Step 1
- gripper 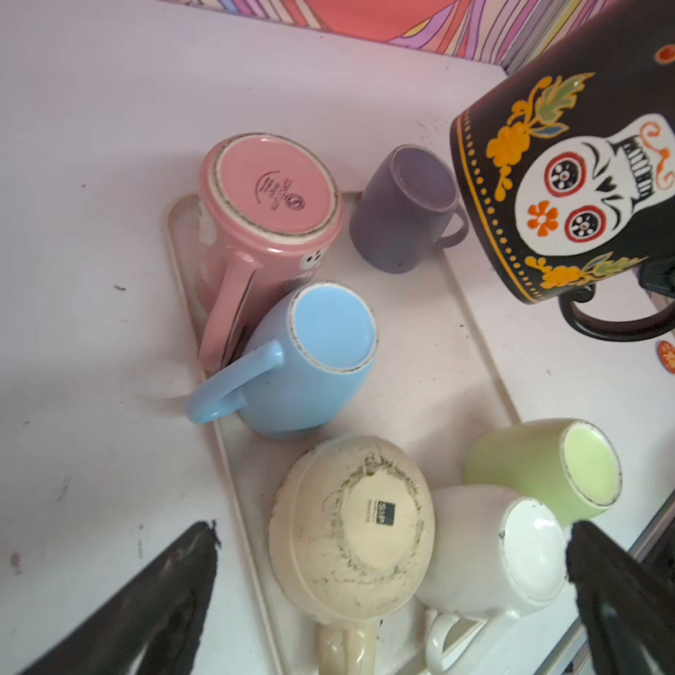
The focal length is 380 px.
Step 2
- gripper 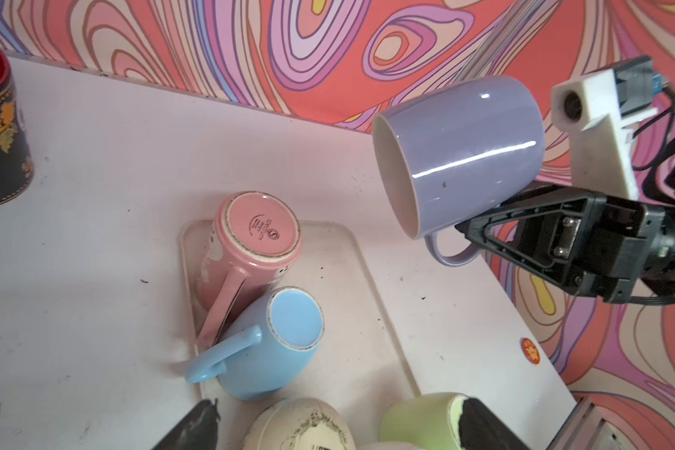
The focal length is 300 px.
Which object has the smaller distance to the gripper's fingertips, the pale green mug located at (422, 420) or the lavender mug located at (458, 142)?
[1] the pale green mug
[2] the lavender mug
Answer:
[2]
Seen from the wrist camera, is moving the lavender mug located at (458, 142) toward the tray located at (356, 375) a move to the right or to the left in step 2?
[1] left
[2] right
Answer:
[1]
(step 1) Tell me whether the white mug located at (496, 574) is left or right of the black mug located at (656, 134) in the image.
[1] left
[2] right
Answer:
[1]
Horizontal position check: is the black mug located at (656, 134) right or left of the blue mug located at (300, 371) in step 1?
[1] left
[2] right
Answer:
[2]
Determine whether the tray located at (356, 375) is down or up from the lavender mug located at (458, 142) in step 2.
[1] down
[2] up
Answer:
[1]
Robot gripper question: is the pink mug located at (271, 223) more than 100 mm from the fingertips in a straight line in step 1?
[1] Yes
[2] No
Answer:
[1]
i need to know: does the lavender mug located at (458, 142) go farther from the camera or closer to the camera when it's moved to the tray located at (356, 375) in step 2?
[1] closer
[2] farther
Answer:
[2]
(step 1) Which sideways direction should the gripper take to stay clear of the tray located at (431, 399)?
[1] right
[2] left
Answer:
[2]
